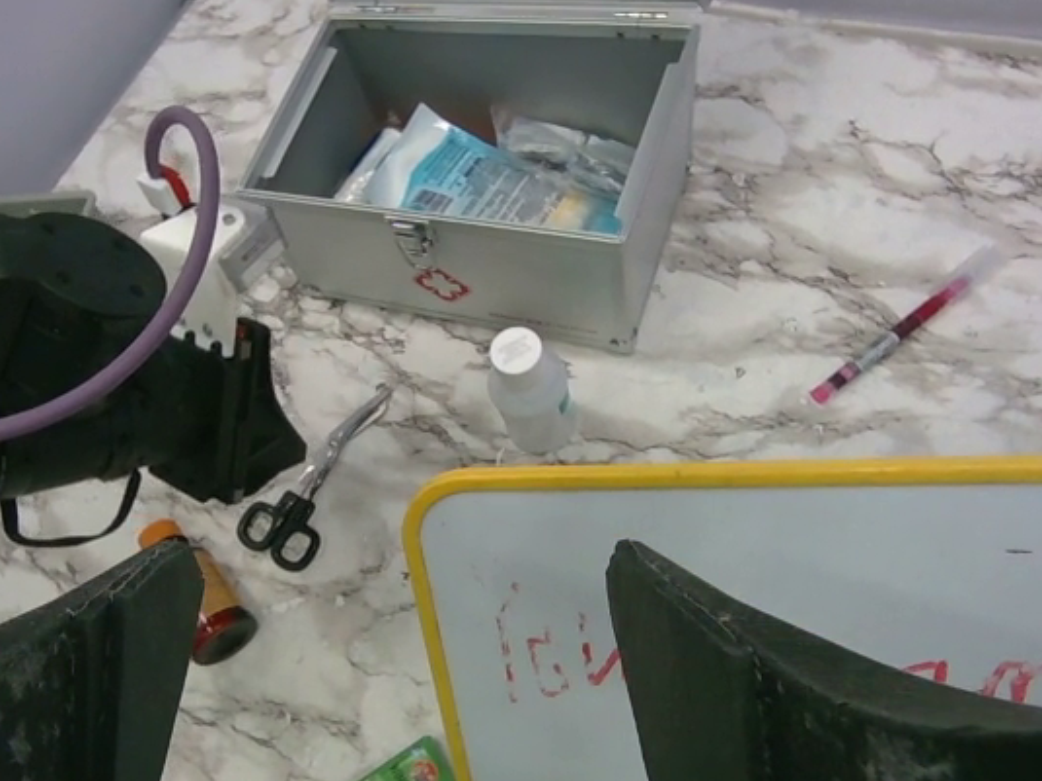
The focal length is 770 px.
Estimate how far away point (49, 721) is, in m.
0.091
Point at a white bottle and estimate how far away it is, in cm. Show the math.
Pixel: (528, 386)
Opposite edges: (495, 406), (566, 373)
Span in pixels = sqrt((566 - 495)**2 + (406 - 373)**2) = 78 px
Physical span ~ 4.4 cm
Depth = focal length * physical span / span in pixels = 770 * 4.4 / 78 = 43.4 cm
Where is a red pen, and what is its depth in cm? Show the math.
Pixel: (988, 260)
Opposite edges: (816, 402), (997, 251)
Span in pixels = sqrt((997 - 816)**2 + (402 - 251)**2) = 236 px
Physical span ~ 14.8 cm
Depth = focal length * physical span / span in pixels = 770 * 14.8 / 236 = 48.3 cm
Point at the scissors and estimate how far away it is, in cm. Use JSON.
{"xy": [277, 528], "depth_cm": 51.8}
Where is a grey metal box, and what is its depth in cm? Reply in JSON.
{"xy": [593, 65], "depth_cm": 48.7}
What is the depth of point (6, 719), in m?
0.082
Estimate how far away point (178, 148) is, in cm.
70.1
